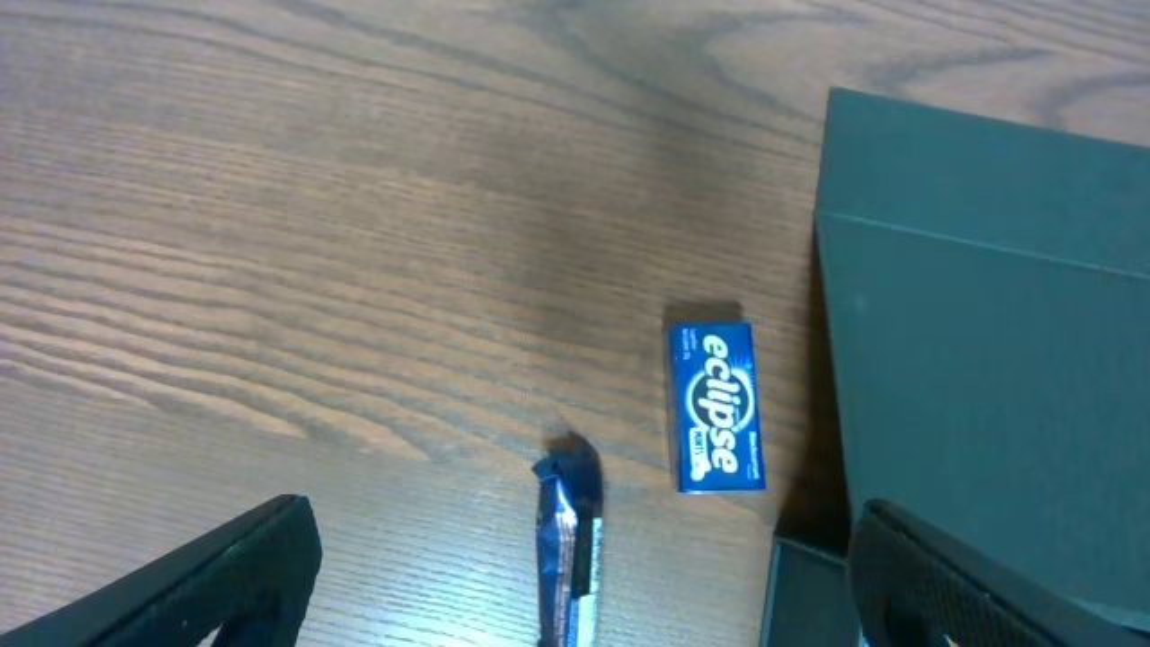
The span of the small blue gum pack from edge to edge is 4.0 centimeters.
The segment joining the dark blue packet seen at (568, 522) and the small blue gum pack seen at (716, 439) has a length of 7.4 centimeters.
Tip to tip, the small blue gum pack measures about 7.6 centimeters.
